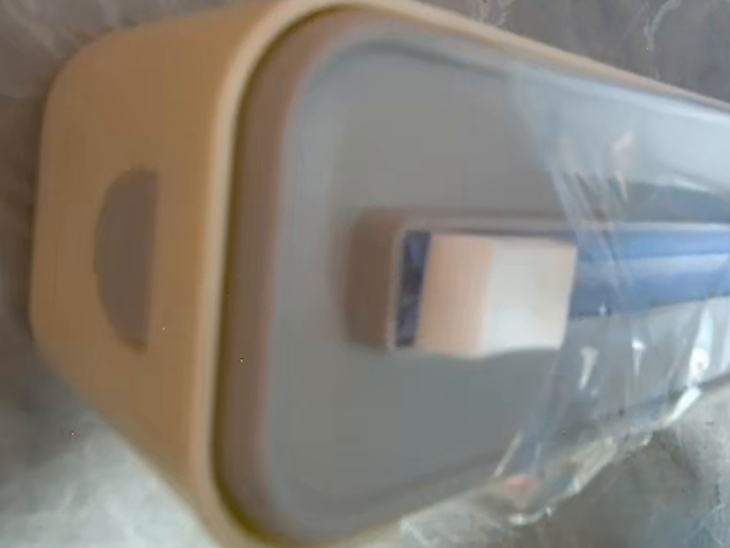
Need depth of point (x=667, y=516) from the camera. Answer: About 23.7cm from the camera.
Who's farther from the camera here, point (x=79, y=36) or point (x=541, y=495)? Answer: Point (x=541, y=495) is the more distant one.
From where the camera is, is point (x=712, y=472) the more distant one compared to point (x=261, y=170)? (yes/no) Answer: yes
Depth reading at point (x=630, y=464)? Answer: Somewhere near 21.8cm.
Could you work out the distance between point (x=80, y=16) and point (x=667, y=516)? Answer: About 22.2cm.
